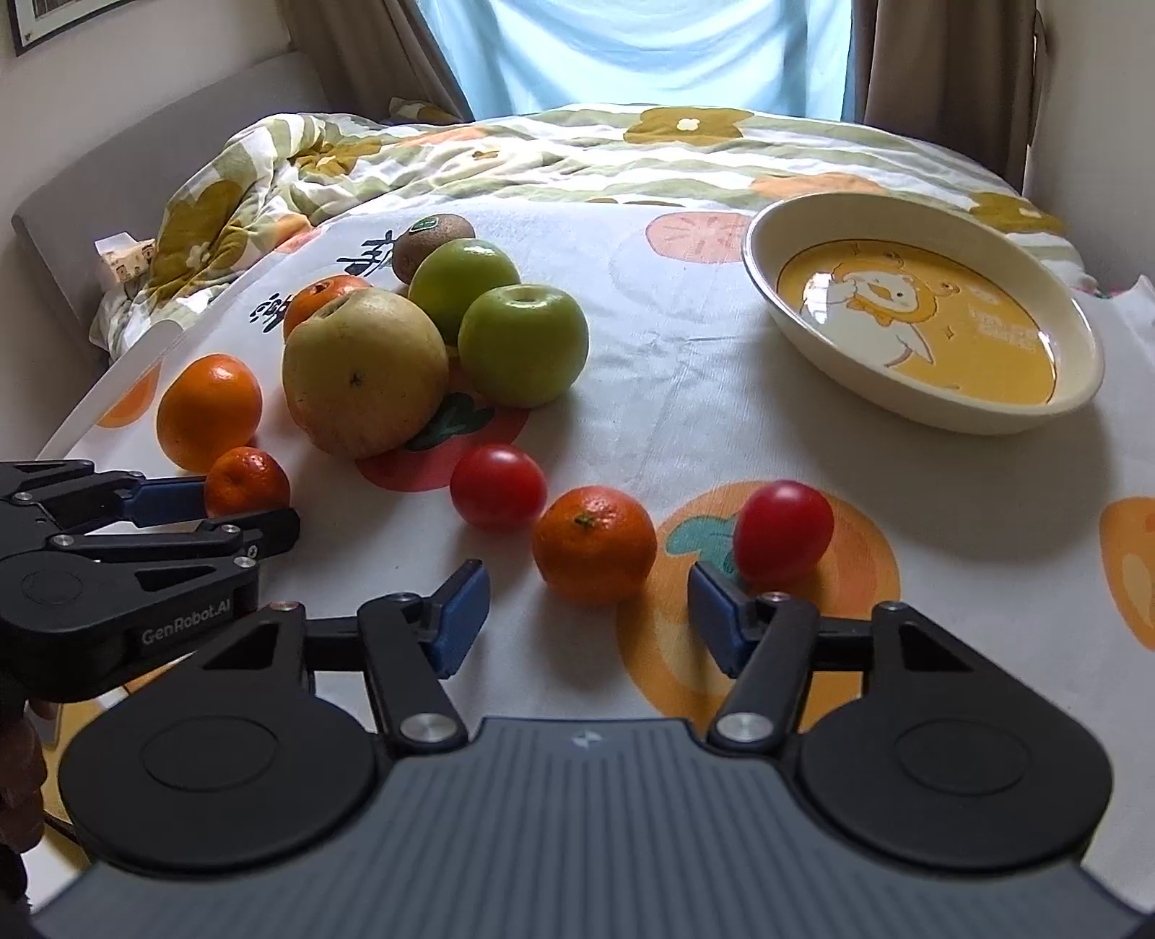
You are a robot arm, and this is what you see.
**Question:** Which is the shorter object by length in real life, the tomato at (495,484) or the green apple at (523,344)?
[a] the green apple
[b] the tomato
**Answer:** [b] the tomato

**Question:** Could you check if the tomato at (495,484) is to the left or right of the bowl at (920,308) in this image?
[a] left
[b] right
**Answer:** [a] left

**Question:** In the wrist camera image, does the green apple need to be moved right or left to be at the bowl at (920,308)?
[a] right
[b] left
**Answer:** [a] right

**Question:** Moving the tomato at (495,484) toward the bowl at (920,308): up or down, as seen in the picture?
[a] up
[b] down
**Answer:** [a] up

